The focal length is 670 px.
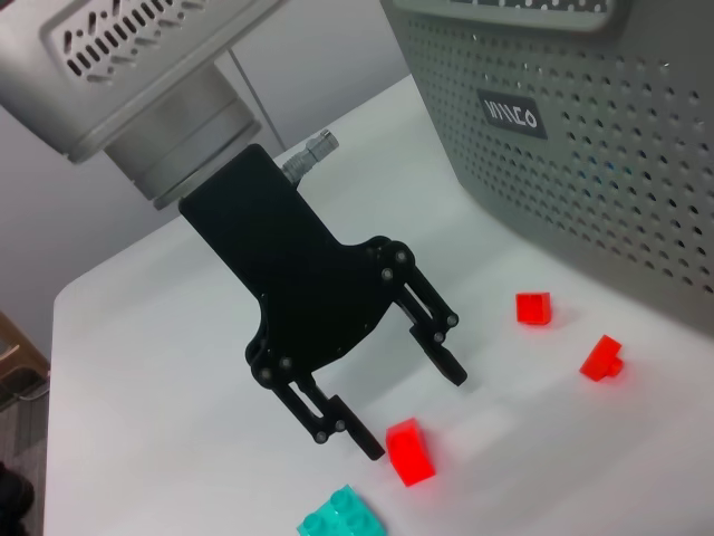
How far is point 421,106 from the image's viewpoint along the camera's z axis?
2.214 feet

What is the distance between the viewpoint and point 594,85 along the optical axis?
26.5 centimetres

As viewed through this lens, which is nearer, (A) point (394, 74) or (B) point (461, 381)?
(B) point (461, 381)

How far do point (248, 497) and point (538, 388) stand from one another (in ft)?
0.533

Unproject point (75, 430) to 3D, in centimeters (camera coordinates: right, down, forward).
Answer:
(-20.6, 11.3, 48.8)

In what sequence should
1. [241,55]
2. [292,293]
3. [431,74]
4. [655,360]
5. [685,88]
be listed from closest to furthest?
[685,88] < [292,293] < [655,360] < [431,74] < [241,55]

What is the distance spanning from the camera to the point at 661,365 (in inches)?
12.35

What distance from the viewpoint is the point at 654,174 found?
0.878 ft

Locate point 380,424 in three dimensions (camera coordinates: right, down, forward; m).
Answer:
(0.009, 0.081, 0.360)

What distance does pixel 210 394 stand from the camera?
1.477 feet

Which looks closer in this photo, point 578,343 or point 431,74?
point 578,343

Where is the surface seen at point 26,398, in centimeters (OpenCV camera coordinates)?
(-104.3, 38.8, 211.3)

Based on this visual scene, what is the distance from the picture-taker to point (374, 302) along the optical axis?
281 mm

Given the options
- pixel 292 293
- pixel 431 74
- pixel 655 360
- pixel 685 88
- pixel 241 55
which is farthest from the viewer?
pixel 241 55

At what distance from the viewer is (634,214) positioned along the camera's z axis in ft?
0.970

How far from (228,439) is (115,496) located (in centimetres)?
7.6

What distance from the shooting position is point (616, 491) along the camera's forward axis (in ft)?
0.905

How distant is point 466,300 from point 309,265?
0.167 m

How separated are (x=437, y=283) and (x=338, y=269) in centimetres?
17.5

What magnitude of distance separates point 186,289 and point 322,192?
14.9cm

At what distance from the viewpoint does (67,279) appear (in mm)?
817

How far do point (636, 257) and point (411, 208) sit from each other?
234 mm

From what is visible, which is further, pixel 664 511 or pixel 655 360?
pixel 655 360
